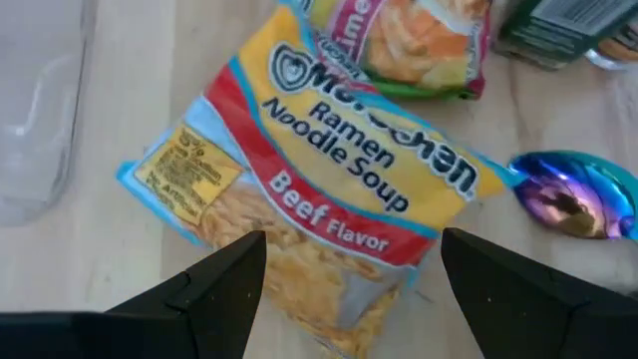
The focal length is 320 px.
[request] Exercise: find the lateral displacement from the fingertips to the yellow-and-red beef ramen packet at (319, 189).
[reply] About 0.011 m left, I think.
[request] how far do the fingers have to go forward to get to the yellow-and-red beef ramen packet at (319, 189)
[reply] Something like 0.021 m.
